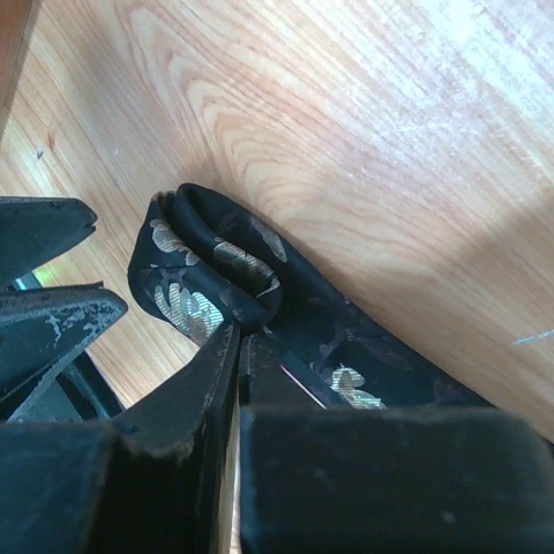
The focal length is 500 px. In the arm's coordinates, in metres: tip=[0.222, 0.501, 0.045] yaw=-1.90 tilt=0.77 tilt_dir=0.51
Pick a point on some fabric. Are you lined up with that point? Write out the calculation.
Fabric: pixel (217, 271)
Where the gripper would land if it went straight down: (290, 301)
Error right in the image ~ -0.010 m
Error up in the image ~ 0.017 m
Image right, in the arm's axes = (cos(yaw), sin(yaw)) = (cos(-1.90), sin(-1.90)) = (-0.323, -0.946)
Image up, in the arm's axes = (-sin(yaw), cos(yaw)) = (0.946, -0.323)
Move = error right * image right + error up * image up = -0.010 * (-0.323, -0.946) + 0.017 * (0.946, -0.323) = (0.019, 0.004) m
New position = tip + move = (0.222, 0.501) + (0.019, 0.004) = (0.241, 0.505) m
Length of the move = sqrt(0.019**2 + 0.004**2) = 0.019 m
Lined up (within 0.02 m)? 0.019 < 0.02, so yes
